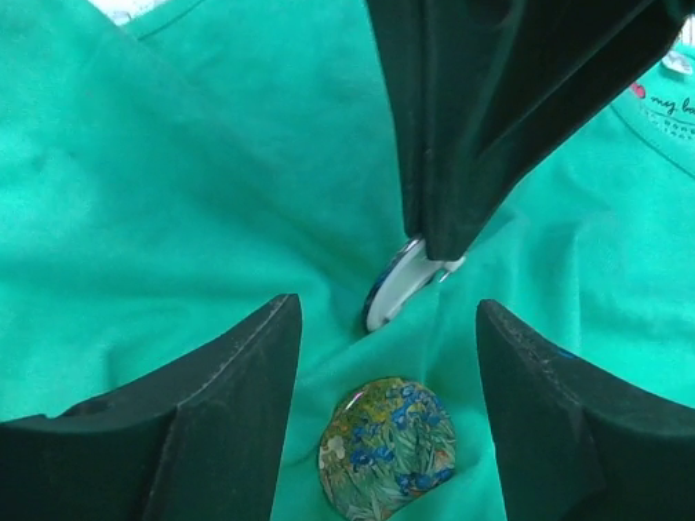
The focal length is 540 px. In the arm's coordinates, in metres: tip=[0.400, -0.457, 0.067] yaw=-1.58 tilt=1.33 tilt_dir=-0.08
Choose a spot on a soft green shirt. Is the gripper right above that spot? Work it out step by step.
Soft green shirt: at (186, 166)
Spot straight below the gripper: (384, 311)
Gap right in the picture ~ -0.062 m
Gap up in the picture ~ 0.052 m
Picture right, in the arm's axes = (cos(yaw), sin(yaw)) = (cos(-1.58), sin(-1.58)) = (-0.009, -1.000)
Picture up, in the arm's axes = (-sin(yaw), cos(yaw)) = (1.000, -0.009)
Move = gap right * picture right + gap up * picture up = -0.062 * (-0.009, -1.000) + 0.052 * (1.000, -0.009) = (0.053, 0.062) m
Goal = tip + move = (0.400, -0.457) + (0.053, 0.062) = (0.453, -0.395) m
Length of the move = sqrt(0.053**2 + 0.062**2) = 0.082 m
Lined up (within 0.02 m)? 0.082 >= 0.02, so no
